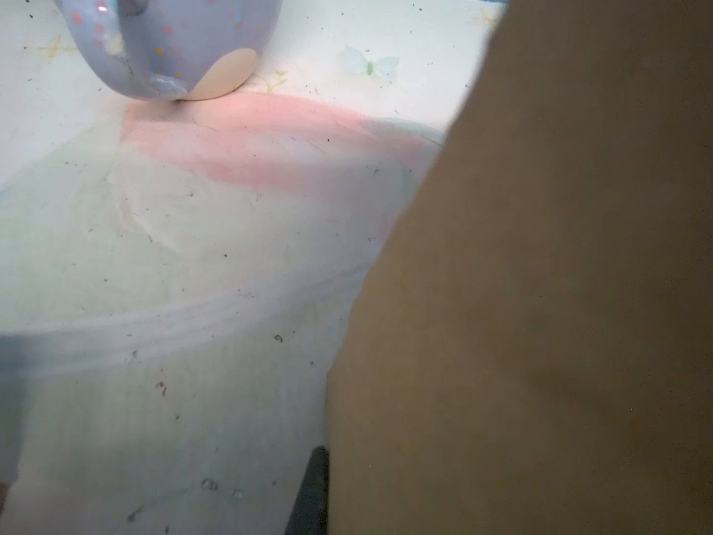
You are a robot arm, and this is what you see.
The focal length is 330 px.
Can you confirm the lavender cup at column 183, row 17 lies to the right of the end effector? No
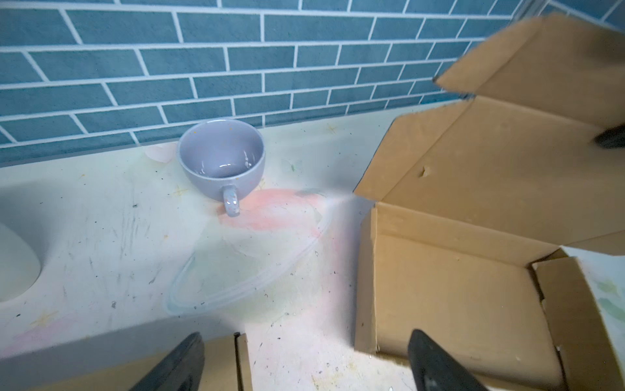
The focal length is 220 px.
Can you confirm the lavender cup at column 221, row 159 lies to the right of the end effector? No
